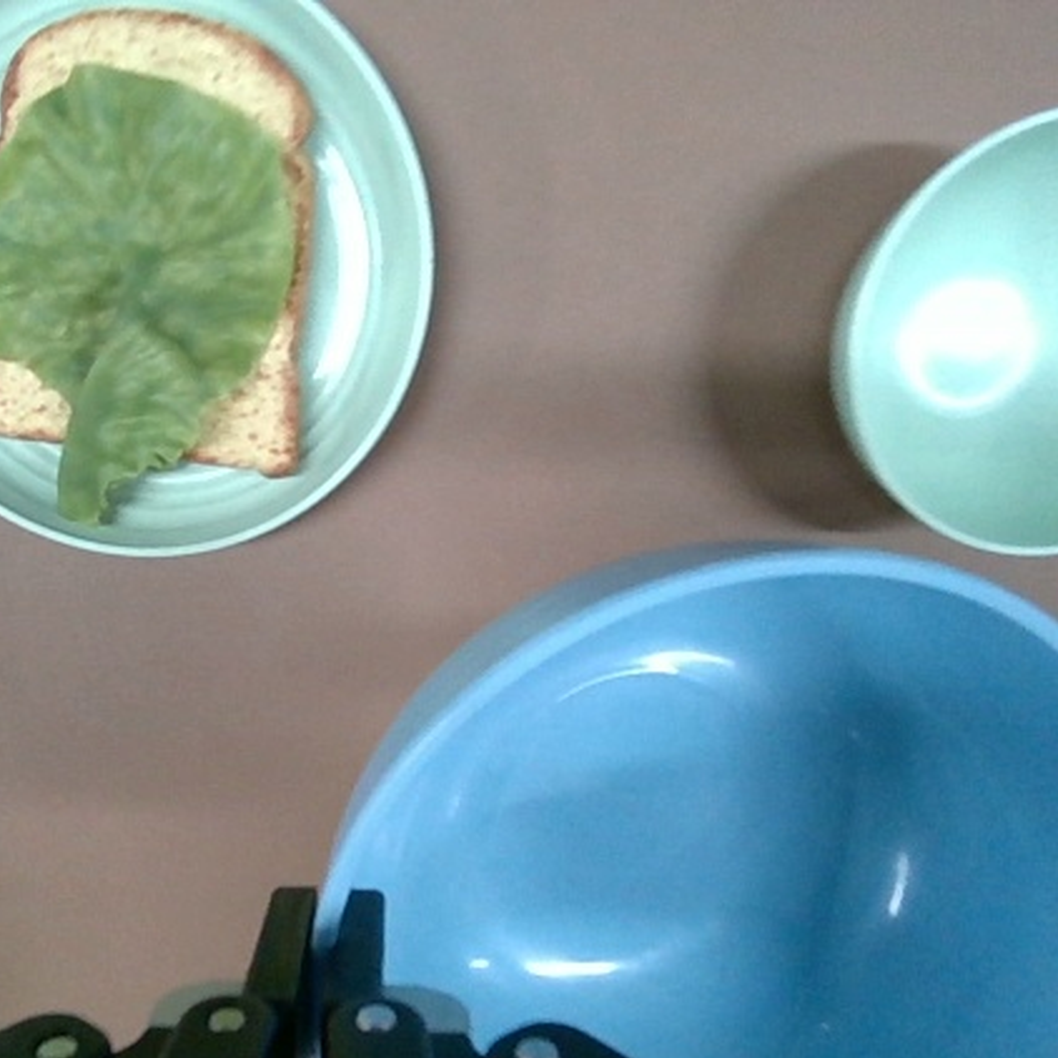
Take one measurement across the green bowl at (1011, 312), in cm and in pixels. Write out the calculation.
True size ~ 12.9 cm
Edge pixels: (1006, 129), (1006, 550)
Size in pixels = 550 - 129 = 421 px
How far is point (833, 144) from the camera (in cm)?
33.2
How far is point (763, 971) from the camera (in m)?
0.196
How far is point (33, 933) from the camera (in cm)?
42.1
